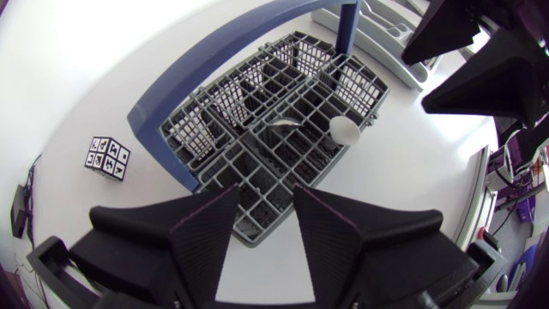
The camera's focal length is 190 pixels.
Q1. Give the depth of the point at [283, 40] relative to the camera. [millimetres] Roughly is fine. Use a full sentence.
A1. Looking through the camera, the point at [283, 40] is about 220 mm away.

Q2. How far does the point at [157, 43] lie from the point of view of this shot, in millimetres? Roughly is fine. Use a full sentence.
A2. Looking through the camera, the point at [157, 43] is about 458 mm away.

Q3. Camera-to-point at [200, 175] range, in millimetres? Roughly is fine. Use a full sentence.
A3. The camera is separated from the point at [200, 175] by 149 mm.

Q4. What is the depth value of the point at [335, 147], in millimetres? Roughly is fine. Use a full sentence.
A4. The point at [335, 147] lies at roughly 156 mm from the camera.

